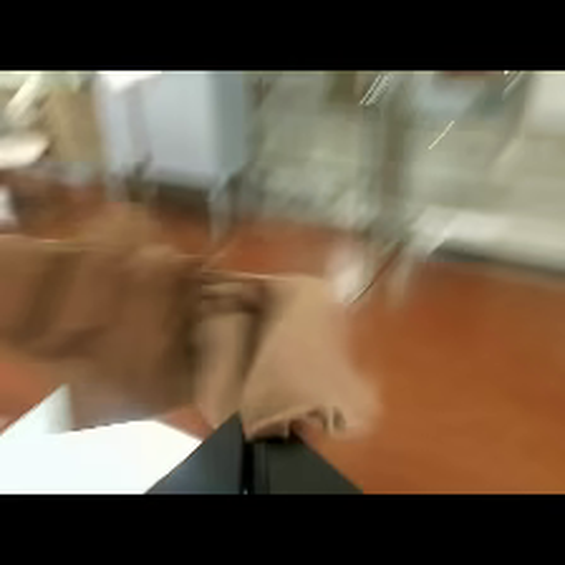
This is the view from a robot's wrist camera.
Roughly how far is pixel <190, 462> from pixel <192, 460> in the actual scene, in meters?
0.002 m
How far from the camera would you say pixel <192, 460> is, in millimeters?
149 mm
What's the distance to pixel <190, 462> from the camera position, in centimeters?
14.7 cm
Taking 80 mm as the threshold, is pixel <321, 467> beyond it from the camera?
Yes
